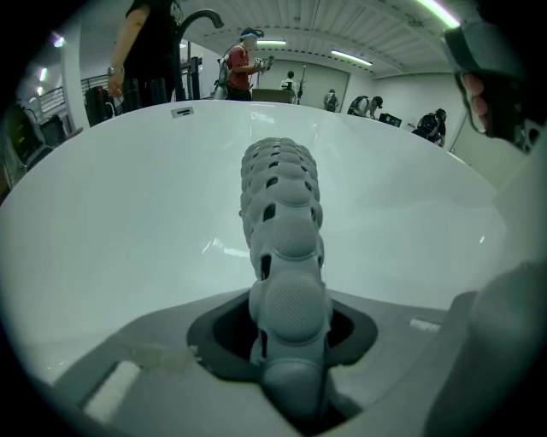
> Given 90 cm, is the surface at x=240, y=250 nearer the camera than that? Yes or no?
Yes
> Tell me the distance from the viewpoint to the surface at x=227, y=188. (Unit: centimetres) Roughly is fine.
62
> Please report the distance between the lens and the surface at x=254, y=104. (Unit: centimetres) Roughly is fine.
73
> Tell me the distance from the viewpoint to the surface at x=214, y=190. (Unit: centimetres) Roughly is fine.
52
